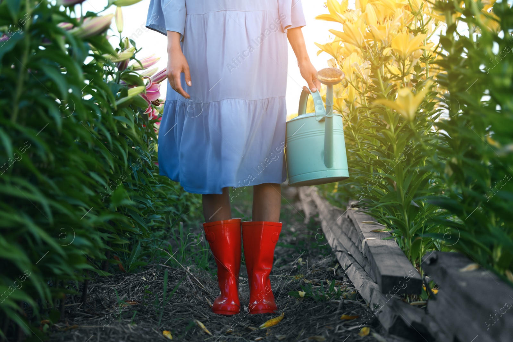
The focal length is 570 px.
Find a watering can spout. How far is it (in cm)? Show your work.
Location: (330, 82)
Edge pixels: (328, 167), (330, 67)
Size in pixels = √((330 − 328)² + (167 − 67)²) = 100 px
True size ≈ 30.7 cm
Depth = focal length × true size ÷ size in pixels = 570 × 30.7 ÷ 100 = 175.0 cm
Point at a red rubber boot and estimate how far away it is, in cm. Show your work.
Location: (225, 262)
Edge pixels: (223, 220), (229, 313)
Size in pixels = √((229 − 223)² + (313 − 220)²) = 93 px
True size ≈ 31.0 cm
Depth = focal length × true size ÷ size in pixels = 570 × 31.0 ÷ 93 = 190.0 cm
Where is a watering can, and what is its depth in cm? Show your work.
Location: (316, 138)
Edge pixels: (311, 184), (324, 69)
Size in pixels = √((324 − 311)² + (184 − 69)²) = 116 px
True size ≈ 37.2 cm
Depth = focal length × true size ÷ size in pixels = 570 × 37.2 ÷ 116 = 182.8 cm
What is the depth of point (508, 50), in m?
1.28
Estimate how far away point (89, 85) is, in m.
1.37
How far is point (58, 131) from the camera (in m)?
1.25
